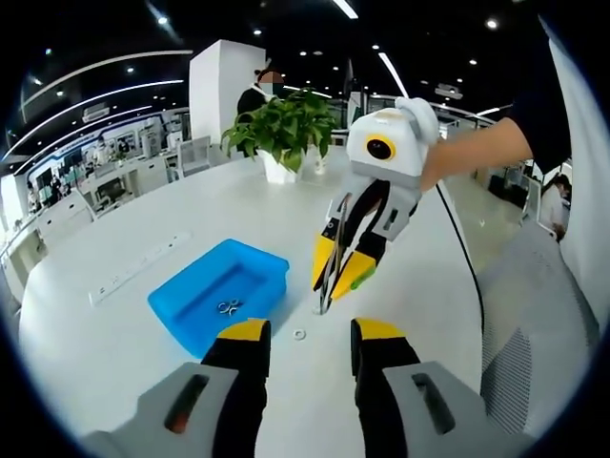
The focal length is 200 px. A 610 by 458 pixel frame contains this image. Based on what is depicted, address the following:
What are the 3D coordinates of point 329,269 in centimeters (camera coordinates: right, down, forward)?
(1.8, 3.4, 17.3)

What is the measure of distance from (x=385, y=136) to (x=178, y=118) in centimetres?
620.6

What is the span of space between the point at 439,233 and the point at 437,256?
10.5cm

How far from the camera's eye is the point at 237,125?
23.66 inches

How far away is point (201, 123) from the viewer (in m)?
2.67

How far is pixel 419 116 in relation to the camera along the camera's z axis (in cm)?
13.6

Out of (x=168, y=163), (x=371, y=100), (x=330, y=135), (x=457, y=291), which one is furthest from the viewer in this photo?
(x=371, y=100)

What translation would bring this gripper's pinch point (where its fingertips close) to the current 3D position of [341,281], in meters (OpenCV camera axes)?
(0.024, -0.016, 0.046)

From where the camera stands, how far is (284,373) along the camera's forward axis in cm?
17.3

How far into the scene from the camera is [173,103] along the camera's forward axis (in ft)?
12.13

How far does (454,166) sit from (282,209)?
16.18 inches

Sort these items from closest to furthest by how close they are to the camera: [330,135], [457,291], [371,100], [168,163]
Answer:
[457,291]
[330,135]
[168,163]
[371,100]

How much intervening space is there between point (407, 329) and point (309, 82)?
5.75 m

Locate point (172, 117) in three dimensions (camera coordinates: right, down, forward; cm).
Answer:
(-379.9, -311.7, 398.3)

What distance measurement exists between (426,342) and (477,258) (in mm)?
2080

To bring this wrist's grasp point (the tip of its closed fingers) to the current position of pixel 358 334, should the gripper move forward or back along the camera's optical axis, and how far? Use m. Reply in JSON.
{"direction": "back", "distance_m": 0.026}

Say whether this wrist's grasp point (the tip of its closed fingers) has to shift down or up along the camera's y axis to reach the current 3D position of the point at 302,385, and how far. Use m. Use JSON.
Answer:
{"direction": "down", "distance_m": 0.101}

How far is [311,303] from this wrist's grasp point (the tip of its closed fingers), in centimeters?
15.2

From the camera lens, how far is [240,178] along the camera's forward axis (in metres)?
0.79

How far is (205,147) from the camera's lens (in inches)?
84.10

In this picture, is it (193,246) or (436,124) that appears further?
(193,246)

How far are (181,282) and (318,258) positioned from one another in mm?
197

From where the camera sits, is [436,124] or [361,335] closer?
[361,335]

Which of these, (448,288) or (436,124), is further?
(448,288)

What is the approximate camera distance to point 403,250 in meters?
0.36

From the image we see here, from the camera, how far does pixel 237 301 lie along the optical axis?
253 mm

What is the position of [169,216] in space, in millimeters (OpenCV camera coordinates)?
(-416, -42, 496)
